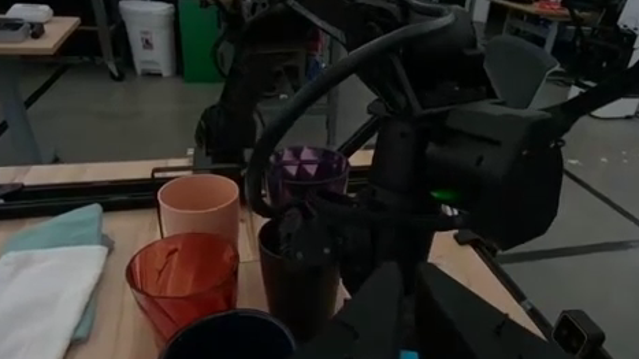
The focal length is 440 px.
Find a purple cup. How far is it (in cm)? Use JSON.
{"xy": [308, 169], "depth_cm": 49.0}
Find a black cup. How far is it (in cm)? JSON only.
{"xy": [238, 340], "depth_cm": 36.7}
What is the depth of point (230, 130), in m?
0.655
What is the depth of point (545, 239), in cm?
235.6
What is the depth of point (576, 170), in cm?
315.1
